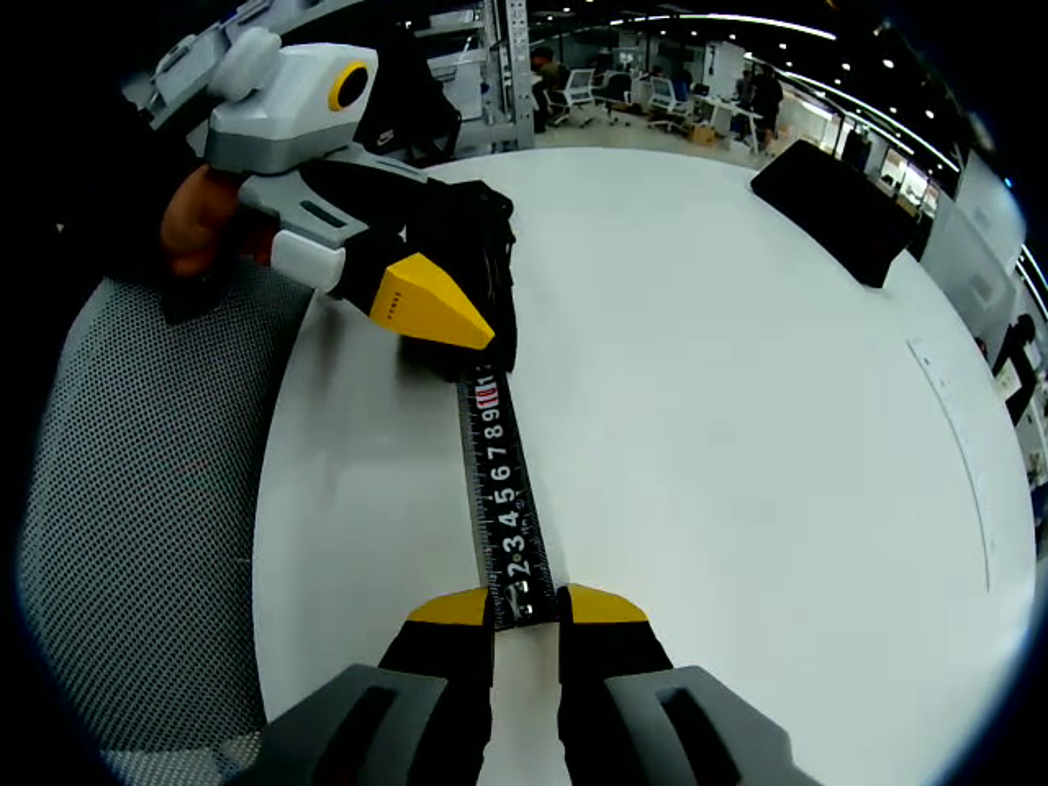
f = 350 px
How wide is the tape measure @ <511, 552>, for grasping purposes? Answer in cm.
2.2 centimeters
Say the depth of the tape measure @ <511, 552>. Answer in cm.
11.0 centimeters
